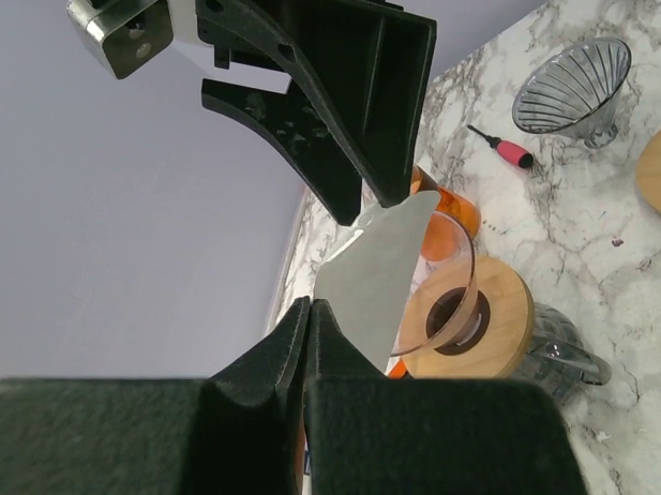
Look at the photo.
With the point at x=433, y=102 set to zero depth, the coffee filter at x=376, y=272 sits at -58.0 cm.
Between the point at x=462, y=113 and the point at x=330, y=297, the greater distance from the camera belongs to the point at x=462, y=113.
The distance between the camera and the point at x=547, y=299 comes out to 40.7 cm.
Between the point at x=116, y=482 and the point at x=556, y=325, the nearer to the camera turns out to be the point at x=116, y=482.
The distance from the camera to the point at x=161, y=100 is 79.4 cm.
